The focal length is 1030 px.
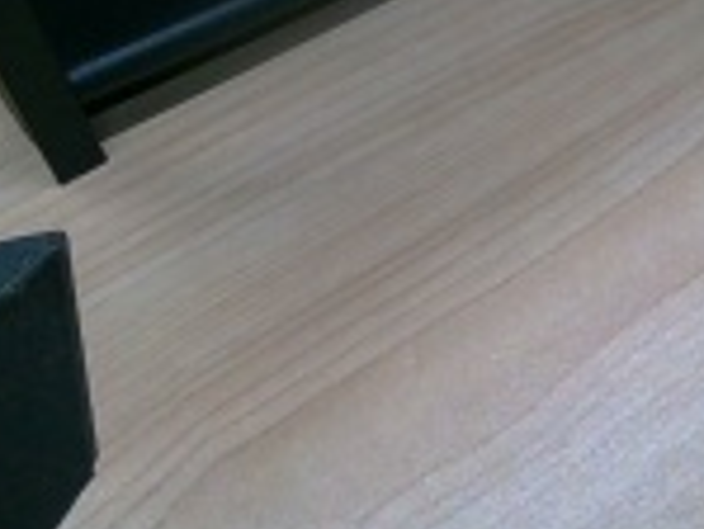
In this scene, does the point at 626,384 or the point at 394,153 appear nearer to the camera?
the point at 626,384

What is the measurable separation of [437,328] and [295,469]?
1.23 inches

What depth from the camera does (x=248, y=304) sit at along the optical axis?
0.171 m

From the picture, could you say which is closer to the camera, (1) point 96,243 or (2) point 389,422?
(2) point 389,422

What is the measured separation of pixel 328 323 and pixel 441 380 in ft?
0.072

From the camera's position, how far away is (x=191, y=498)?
0.148 metres

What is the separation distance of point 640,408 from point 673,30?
0.094 meters

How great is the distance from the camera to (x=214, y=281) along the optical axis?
0.580 ft

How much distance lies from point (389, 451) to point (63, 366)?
64mm

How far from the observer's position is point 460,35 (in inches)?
8.39

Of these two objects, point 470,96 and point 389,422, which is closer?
point 389,422

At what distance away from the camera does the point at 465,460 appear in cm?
14.3

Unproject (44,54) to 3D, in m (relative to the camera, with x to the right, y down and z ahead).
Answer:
(-0.053, -0.037, 0.185)

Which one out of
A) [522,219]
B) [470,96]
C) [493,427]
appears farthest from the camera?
[470,96]

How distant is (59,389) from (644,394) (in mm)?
86

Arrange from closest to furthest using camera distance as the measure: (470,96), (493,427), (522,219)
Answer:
1. (493,427)
2. (522,219)
3. (470,96)

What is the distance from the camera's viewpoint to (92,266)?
0.184 meters

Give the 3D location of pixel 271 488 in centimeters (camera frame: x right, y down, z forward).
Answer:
(-1.1, 3.1, 14.6)

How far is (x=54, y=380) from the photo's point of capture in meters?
0.092

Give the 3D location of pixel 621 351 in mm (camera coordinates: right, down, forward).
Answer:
(40, 13, 150)

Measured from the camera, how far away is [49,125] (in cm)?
19.3

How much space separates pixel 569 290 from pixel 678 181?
1.24 inches

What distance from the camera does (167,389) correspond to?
16.2cm
